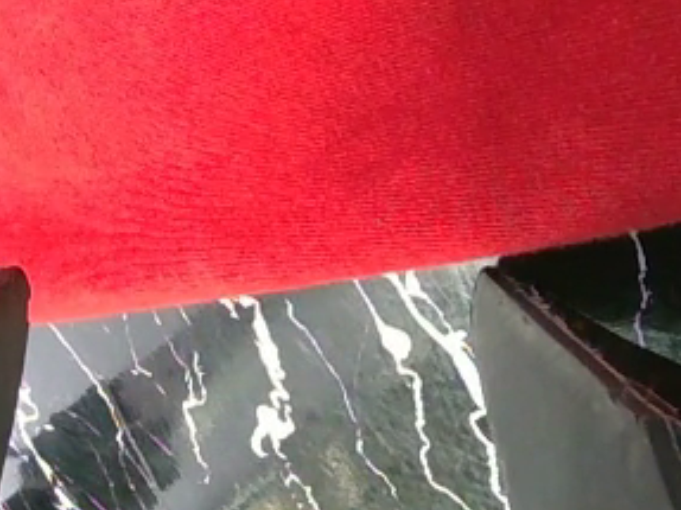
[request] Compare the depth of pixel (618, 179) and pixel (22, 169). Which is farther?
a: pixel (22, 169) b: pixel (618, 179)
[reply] a
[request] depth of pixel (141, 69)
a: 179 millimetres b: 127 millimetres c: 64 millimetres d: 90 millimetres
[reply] a
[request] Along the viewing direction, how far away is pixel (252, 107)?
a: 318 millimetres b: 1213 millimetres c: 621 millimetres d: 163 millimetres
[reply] d
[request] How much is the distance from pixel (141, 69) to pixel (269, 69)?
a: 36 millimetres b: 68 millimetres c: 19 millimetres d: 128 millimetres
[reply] a
